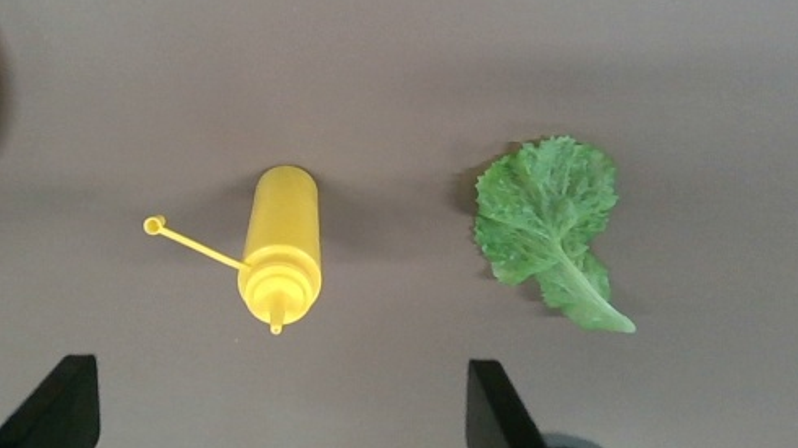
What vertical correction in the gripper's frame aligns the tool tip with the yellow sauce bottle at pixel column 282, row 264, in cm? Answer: 3 centimeters down
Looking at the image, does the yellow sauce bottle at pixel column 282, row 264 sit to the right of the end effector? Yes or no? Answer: no
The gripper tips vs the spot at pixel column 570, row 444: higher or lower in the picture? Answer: higher
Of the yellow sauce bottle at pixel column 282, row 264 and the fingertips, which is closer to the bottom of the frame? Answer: the fingertips
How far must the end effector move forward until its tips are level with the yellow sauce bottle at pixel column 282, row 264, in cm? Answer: approximately 18 centimeters
